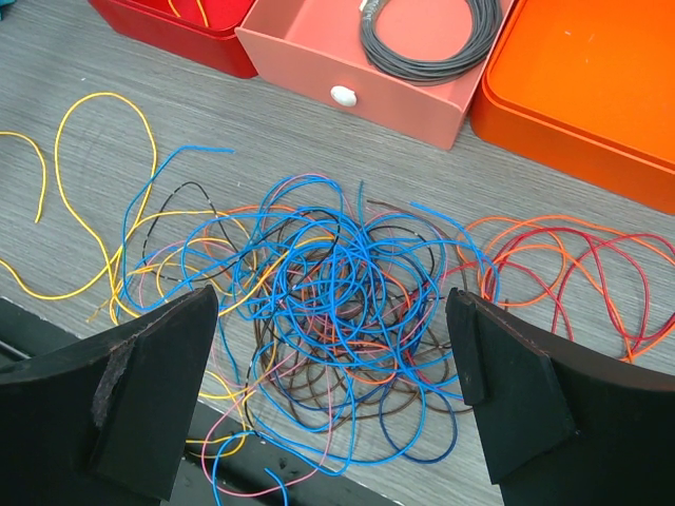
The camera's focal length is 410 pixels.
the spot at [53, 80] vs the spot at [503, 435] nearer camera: The spot at [503, 435]
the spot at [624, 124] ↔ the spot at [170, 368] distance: 36.5 cm
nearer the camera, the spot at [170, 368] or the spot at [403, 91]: The spot at [170, 368]
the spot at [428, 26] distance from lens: 35.9 cm
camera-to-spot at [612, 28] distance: 33.6 cm
